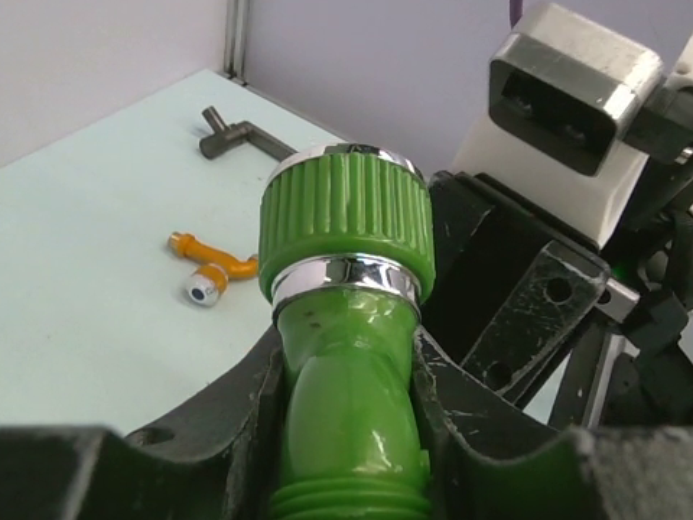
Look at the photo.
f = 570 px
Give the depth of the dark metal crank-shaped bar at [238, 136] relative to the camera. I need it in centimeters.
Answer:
Maybe 80.1 cm.
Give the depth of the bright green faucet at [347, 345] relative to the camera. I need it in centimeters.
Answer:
Maybe 9.7 cm.
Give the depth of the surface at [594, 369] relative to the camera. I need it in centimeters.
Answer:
Maybe 67.0 cm.
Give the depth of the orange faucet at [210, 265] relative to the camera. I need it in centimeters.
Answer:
Maybe 61.1 cm.
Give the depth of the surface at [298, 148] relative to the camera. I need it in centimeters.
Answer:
Maybe 84.3 cm.
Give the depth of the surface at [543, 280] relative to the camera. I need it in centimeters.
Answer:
Maybe 17.2 cm.
